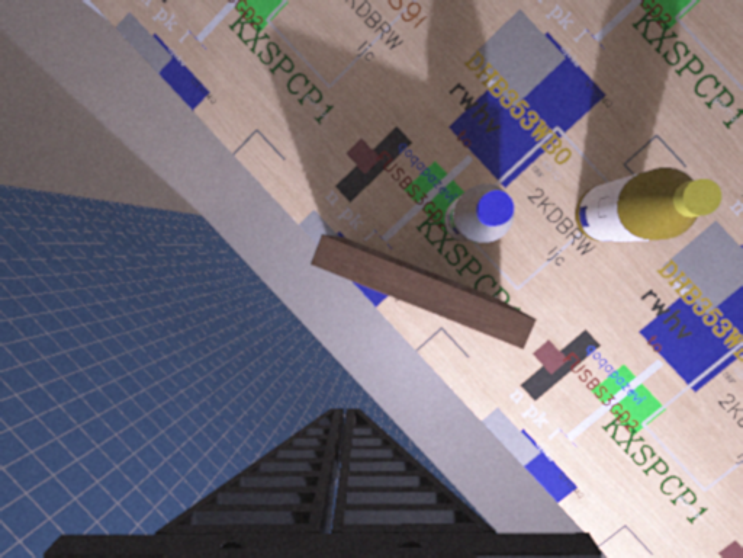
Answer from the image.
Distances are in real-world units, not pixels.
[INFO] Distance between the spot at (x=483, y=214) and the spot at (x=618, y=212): 15.4 centimeters
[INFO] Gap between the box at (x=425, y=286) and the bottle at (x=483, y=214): 4.8 centimeters
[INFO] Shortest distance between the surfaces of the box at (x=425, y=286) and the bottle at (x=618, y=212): 12.6 centimeters
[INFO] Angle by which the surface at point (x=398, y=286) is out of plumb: 90°
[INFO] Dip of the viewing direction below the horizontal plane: 84°
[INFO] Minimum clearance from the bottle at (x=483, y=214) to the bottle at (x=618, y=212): 10.1 centimeters
